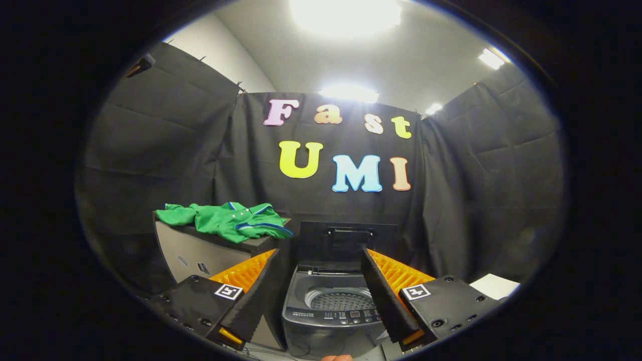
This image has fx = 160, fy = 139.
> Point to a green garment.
(228, 220)
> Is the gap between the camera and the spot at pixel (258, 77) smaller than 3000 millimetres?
Yes.
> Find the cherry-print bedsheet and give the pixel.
Not visible.
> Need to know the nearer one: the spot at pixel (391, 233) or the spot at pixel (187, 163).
The spot at pixel (391, 233).
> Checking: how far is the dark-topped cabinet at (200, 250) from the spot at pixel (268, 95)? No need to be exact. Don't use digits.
One thousand four hundred ninety-three millimetres.
